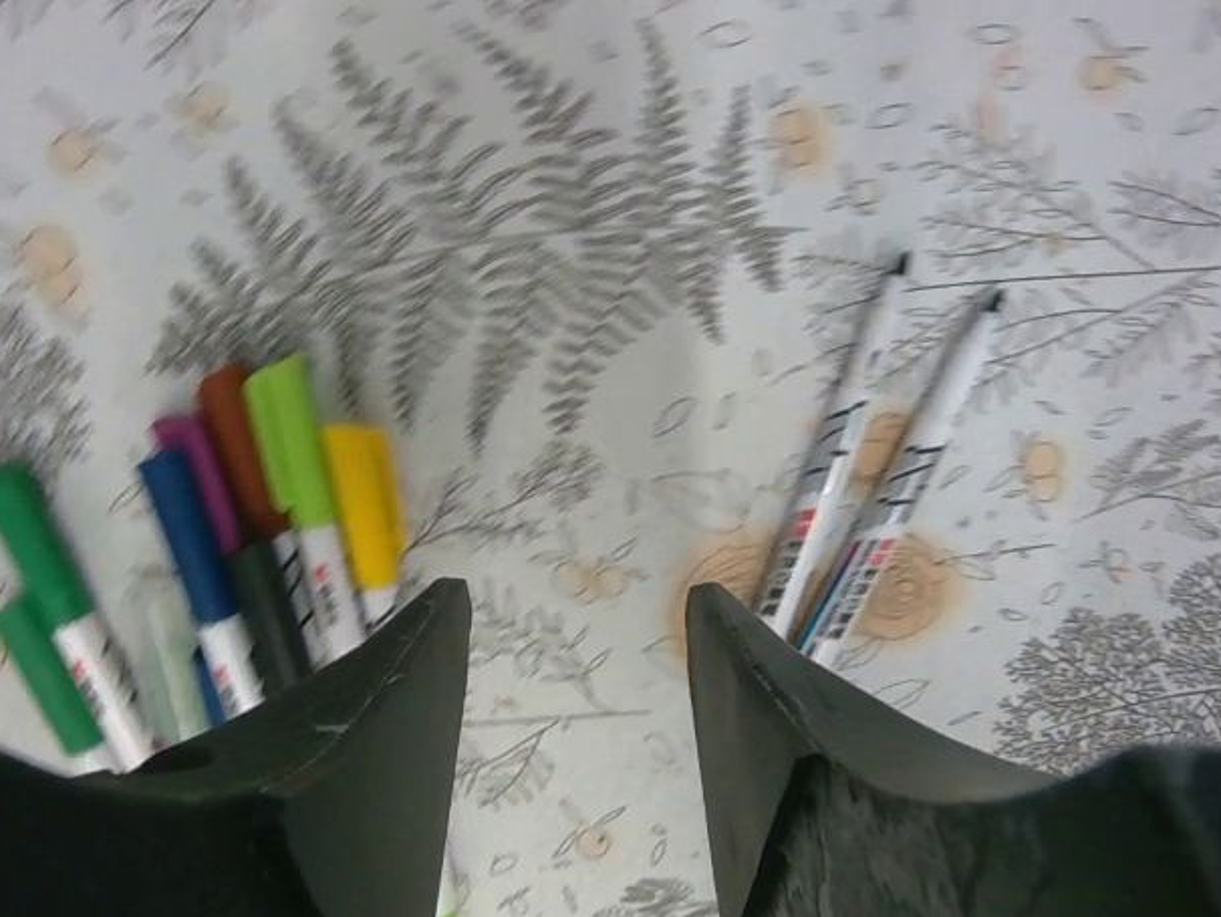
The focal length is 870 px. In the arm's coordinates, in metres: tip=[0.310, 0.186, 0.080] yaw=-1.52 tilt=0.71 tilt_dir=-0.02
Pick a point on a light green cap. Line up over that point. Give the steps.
Light green cap: pixel (281, 387)
Where the gripper would land: (564, 515)
Error right in the image ≈ -0.066 m
Error up in the image ≈ 0.033 m
Image right, in the arm's axes = (cos(yaw), sin(yaw)) = (cos(-1.52), sin(-1.52)) = (0.051, -0.999)
Image up, in the arm's axes = (-sin(yaw), cos(yaw)) = (0.999, 0.051)
Move = error right × image right + error up × image up = -0.066 × (0.051, -0.999) + 0.033 × (0.999, 0.051) = (0.030, 0.068) m
New position = tip + move = (0.310, 0.186) + (0.030, 0.068) = (0.340, 0.254) m
Distance to move = √(0.030² + 0.068²) = 0.074 m
Already lined up (within 0.02 m)? 0.074 ≥ 0.02, so no
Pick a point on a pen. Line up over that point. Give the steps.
Pen: pixel (879, 529)
Where the gripper would land: (564, 515)
Error right in the image ≈ 0.080 m
Error up in the image ≈ -0.004 m
Image right, in the arm's axes = (cos(yaw), sin(yaw)) = (cos(-1.52), sin(-1.52)) = (0.051, -0.999)
Image up, in the arm's axes = (-sin(yaw), cos(yaw)) = (0.999, 0.051)
Move = error right × image right + error up × image up = 0.080 × (0.051, -0.999) + (-0.004) × (0.999, 0.051) = (0.000, -0.080) m
New position = tip + move = (0.310, 0.186) + (0.000, -0.080) = (0.310, 0.106) m
Distance to move = √(0.000² + (-0.080)²) = 0.080 m
Already lined up (within 0.02 m)? 0.080 ≥ 0.02, so no
